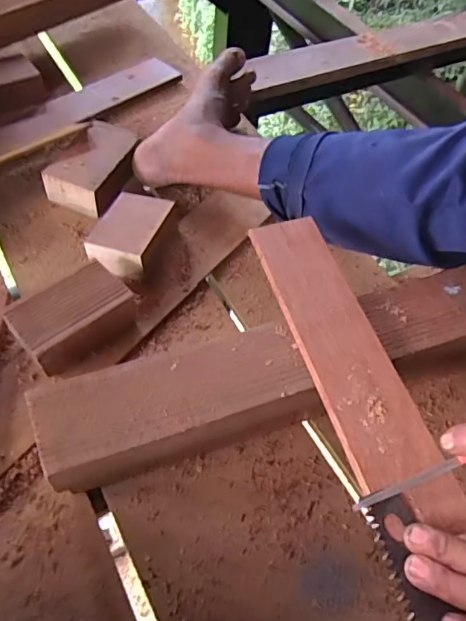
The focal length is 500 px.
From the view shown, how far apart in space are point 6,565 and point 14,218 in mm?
366

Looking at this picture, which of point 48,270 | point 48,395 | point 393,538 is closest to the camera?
point 393,538

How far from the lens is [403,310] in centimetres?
45.4

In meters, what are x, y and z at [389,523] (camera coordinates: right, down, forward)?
(0.106, 0.144, 0.338)

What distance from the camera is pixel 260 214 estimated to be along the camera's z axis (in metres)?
0.609

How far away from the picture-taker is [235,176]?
566 mm

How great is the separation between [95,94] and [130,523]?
0.570 metres

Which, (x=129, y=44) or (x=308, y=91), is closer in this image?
(x=129, y=44)

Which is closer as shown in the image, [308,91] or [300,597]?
[300,597]

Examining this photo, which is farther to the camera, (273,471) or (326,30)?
(326,30)

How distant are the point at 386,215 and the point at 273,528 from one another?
30.9cm

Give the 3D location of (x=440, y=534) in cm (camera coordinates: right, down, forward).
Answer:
(13.3, 14.4, 32.1)

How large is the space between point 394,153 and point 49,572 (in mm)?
474

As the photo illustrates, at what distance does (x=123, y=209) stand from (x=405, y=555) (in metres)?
0.421

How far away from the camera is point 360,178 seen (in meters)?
0.495

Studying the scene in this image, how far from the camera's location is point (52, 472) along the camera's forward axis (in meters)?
0.344

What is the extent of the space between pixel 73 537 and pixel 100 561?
28mm

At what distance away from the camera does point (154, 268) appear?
0.540 meters

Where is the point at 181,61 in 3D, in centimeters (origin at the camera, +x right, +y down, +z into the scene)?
(-8.1, -39.2, 78.5)

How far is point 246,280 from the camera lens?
564mm

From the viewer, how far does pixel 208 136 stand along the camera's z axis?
57.2 centimetres

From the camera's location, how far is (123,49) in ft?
2.599

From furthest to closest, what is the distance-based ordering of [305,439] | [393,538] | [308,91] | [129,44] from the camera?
[308,91] > [129,44] > [305,439] > [393,538]
